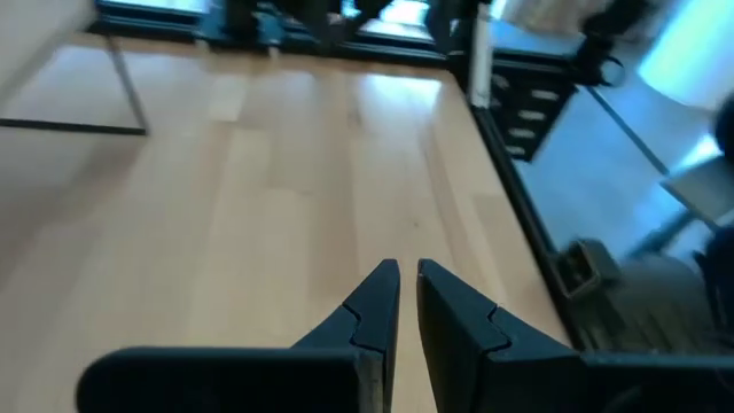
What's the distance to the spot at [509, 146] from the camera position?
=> Approximately 0.782 metres
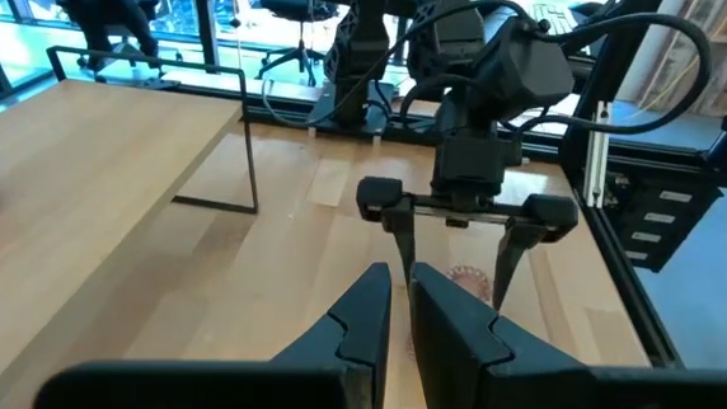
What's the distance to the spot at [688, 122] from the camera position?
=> Approximately 3.026 metres
